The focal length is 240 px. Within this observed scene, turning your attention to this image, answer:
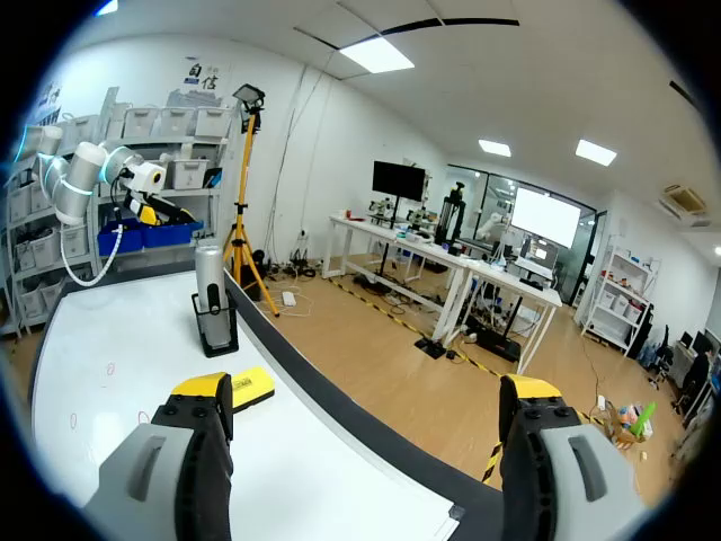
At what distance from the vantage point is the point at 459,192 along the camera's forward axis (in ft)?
12.69

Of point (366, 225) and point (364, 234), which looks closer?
point (366, 225)

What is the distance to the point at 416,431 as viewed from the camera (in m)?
1.08

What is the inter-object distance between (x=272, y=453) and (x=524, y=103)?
3.44 m

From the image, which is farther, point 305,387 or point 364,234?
point 364,234

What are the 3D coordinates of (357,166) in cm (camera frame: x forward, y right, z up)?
(325.2, -13.0, 161.8)

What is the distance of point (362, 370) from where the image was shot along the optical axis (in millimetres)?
1491

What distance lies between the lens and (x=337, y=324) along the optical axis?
1.95 metres

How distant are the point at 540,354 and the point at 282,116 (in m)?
3.88

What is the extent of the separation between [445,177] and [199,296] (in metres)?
6.11

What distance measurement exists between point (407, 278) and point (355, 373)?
6.592 ft

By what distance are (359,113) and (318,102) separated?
0.76m

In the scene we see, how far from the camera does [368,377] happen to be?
4.729ft

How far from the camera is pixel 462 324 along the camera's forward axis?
83.70 inches

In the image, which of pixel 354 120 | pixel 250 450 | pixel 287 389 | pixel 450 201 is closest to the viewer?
pixel 250 450

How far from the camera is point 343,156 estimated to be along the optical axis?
2.98 meters

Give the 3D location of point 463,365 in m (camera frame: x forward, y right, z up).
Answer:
(1.685, 0.773, -0.715)

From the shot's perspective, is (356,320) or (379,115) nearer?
(356,320)

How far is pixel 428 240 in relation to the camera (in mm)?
2019

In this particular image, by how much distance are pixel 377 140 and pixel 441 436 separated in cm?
381.6

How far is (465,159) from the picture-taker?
5.03 metres

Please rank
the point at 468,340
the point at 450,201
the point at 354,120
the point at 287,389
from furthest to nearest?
the point at 450,201
the point at 354,120
the point at 468,340
the point at 287,389

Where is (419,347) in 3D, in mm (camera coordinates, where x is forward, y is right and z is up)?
(1840, 432, -584)
